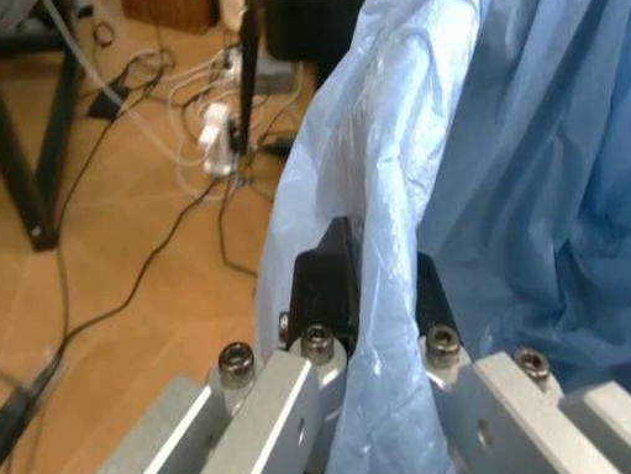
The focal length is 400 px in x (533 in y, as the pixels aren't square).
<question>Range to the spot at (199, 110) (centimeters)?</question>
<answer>Roughly 150.1 centimeters.</answer>
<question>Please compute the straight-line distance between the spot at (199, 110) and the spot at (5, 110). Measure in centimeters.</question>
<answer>Roughly 67.4 centimeters.</answer>
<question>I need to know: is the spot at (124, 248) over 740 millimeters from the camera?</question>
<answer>Yes.</answer>
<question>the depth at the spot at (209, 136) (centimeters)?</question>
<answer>Roughly 121.9 centimeters.</answer>
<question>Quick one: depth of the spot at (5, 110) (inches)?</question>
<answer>Roughly 35.1 inches.</answer>
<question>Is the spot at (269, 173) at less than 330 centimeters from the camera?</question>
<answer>Yes.</answer>
